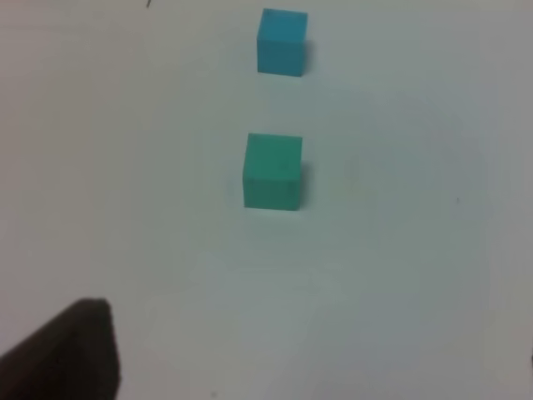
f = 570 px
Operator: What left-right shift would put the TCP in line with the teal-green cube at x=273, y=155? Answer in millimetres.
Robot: left: 14 millimetres
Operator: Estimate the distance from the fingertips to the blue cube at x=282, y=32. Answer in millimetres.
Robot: 398 millimetres
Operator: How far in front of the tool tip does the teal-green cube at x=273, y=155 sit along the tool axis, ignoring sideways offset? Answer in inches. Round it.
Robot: 11 inches
